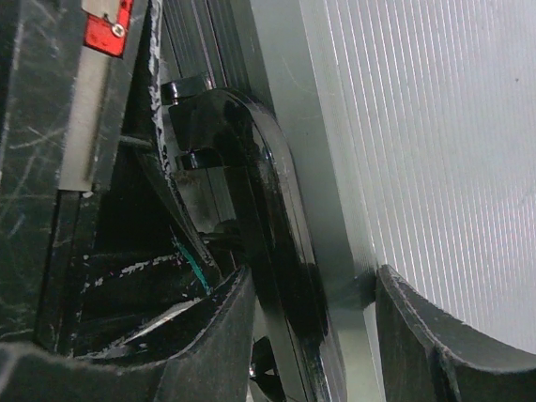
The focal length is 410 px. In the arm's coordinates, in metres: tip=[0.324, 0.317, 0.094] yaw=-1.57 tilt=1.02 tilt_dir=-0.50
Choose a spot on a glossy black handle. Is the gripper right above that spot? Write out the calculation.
Glossy black handle: at (229, 135)
Going straight down, the gripper lands at: (315, 272)
Gap right in the image ≈ -0.033 m
Gap up in the image ≈ 0.046 m
Image right, in the arm's axes = (cos(yaw), sin(yaw)) = (cos(-1.57), sin(-1.57)) = (0.001, -1.000)
Image up, in the arm's axes = (-sin(yaw), cos(yaw)) = (1.000, 0.001)
Move = gap right * image right + gap up * image up = -0.033 * (0.001, -1.000) + 0.046 * (1.000, 0.001) = (0.046, 0.033) m
Goal = tip + move = (0.324, 0.317) + (0.046, 0.033) = (0.370, 0.350) m
Length of the move = sqrt(0.046^2 + 0.033^2) = 0.057 m
Lined up (within 0.02 m)? 0.057 >= 0.02, so no
